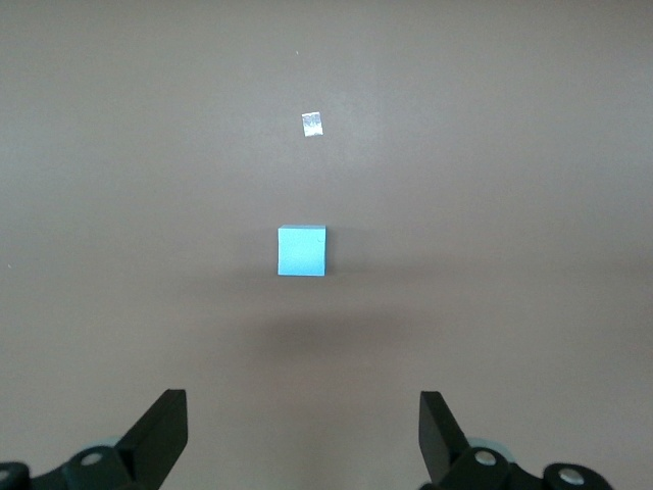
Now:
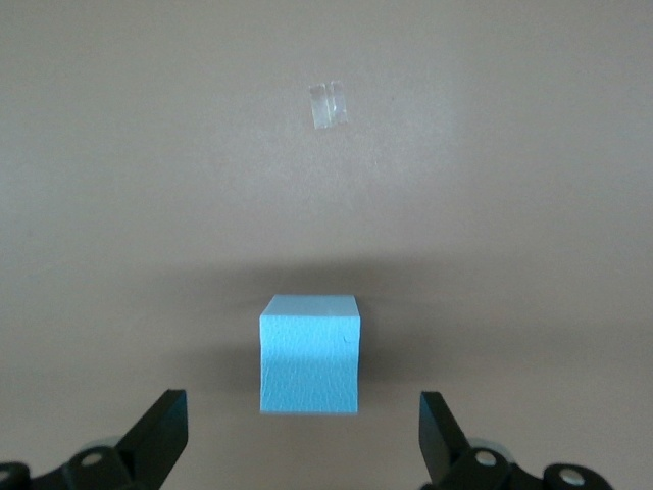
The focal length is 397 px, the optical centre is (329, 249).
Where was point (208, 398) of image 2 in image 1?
[250, 277]
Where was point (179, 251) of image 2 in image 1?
[236, 199]
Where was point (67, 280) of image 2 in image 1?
[178, 214]
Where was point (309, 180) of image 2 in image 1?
[303, 163]
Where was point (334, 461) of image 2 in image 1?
[315, 312]
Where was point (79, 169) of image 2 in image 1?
[185, 157]
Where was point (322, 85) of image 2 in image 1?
[309, 114]
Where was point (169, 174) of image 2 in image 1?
[232, 160]
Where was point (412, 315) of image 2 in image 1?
[356, 233]
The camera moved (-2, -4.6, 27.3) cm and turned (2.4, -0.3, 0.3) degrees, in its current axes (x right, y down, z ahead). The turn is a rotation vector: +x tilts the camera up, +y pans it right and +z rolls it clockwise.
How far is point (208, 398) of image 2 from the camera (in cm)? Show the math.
Match in image 1: (250, 277)
Lens distortion: small
With the camera's turn undone = (250, 277) rotated by (-2.4, 0.3, -0.3) degrees = (252, 294)
Disparity in y = 294 − 398 = -104 px
Pixels from centre = 294 − 249 = 45 px
Depth = (focal length × move down − pixels from centre × move ahead) ÷ disparity = (397 × (-4.6) − 45 × 27.3) ÷ (-104) = (-1826.2 − 1228.5) ÷ (-104) = -3054.7 ÷ (-104) = 29.4 cm
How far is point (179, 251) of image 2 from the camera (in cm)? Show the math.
Match in image 1: (236, 199)
Lens distortion: small
With the camera's turn undone = (236, 199) rotated by (-2.4, 0.3, -0.3) degrees = (238, 216)
Disparity in x = 238 − 179 = 59 px
Pixels from centre = 238 − 329 = -91 px
Depth = (focal length × move right − pixels from centre × move ahead) ÷ disparity = (397 × (-2) − (-91) × 27.3) ÷ 59 = (-794 − (-2484.3)) ÷ 59 = 1690.3 ÷ 59 = 28.6 cm
